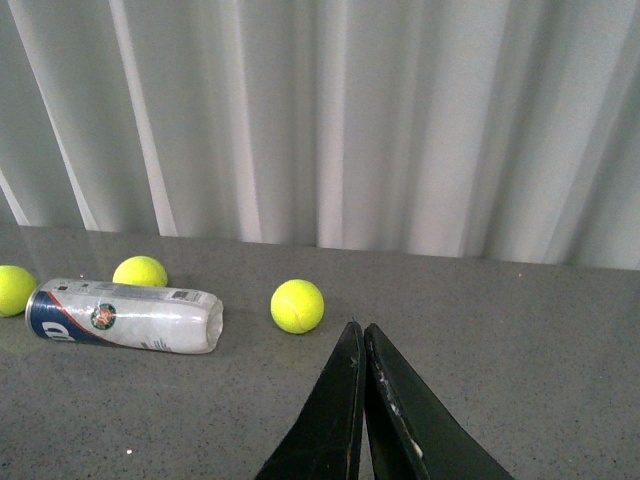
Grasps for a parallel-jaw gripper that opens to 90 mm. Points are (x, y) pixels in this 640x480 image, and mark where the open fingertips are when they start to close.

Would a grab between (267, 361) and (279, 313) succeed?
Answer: No

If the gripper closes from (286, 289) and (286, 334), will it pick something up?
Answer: Yes

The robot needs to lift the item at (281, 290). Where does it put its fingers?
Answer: [[266, 305], [328, 310]]

